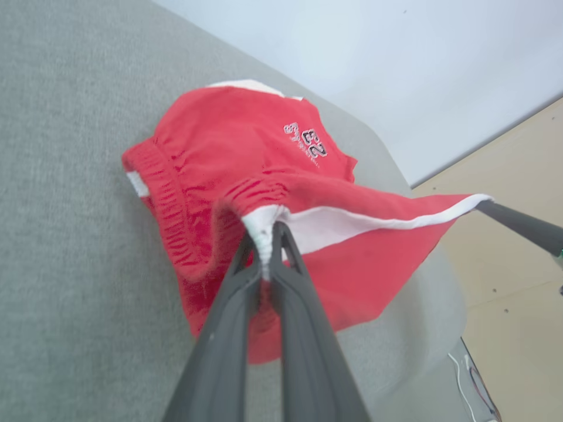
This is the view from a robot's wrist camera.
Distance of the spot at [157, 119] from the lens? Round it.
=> 9 inches
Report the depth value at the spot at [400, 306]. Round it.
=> 14 inches
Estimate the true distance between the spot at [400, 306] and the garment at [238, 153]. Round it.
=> 11 inches
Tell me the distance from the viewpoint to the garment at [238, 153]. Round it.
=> 9 inches
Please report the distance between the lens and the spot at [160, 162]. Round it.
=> 7 inches
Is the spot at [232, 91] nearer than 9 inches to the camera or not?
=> no
